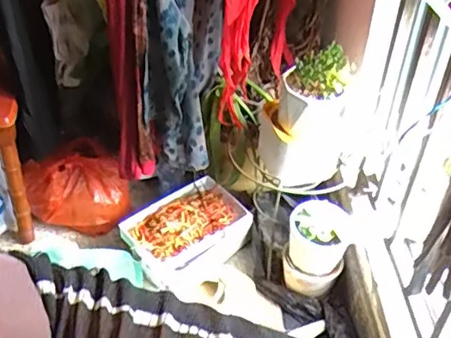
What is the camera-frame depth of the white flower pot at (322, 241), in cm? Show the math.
Edges: (317, 199), (317, 296)
Actual size across the line of sight ≈ 21.9 cm
Size in the image = 296 − 199 = 97 px
Focal length ≈ 570 px
Depth = focal length × actual size ÷ size in the image = 570 × 21.9 ÷ 97 = 128.7 cm
